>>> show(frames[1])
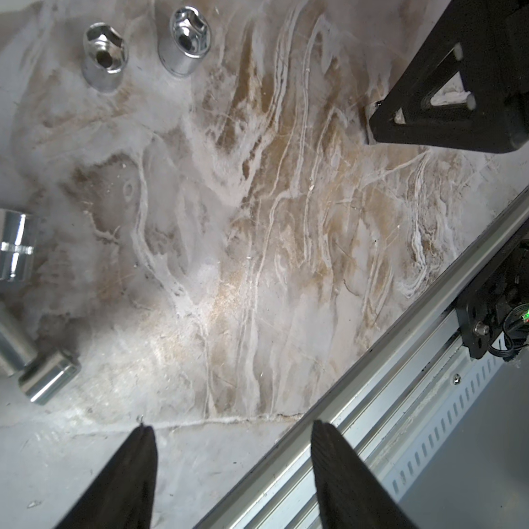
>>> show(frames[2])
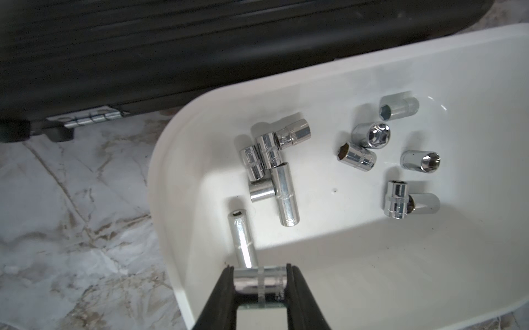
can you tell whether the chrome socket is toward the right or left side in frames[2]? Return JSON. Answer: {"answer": "right"}
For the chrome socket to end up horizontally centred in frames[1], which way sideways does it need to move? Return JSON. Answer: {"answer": "right"}
